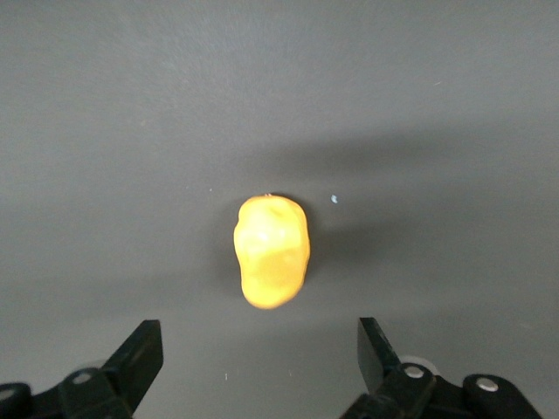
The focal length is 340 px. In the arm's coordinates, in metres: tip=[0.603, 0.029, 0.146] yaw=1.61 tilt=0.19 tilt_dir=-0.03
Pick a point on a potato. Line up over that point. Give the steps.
Potato: pixel (272, 251)
Spot straight below the gripper: (269, 263)
Offset right in the image ≈ 0.001 m
Offset up in the image ≈ 0.009 m
Image right, in the arm's axes = (cos(yaw), sin(yaw)) = (cos(1.61), sin(1.61)) = (-0.039, 0.999)
Image up, in the arm's axes = (-sin(yaw), cos(yaw)) = (-0.999, -0.039)
Move = offset right × image right + offset up × image up = 0.001 × (-0.039, 0.999) + 0.009 × (-0.999, -0.039) = (-0.009, 0.001) m
New position = tip + move = (0.603, 0.029) + (-0.009, 0.001) = (0.594, 0.030) m
Length of the move = √((-0.009)² + 0.001²) = 0.009 m
Already lined up (within 0.02 m)? 0.009 < 0.02, so yes
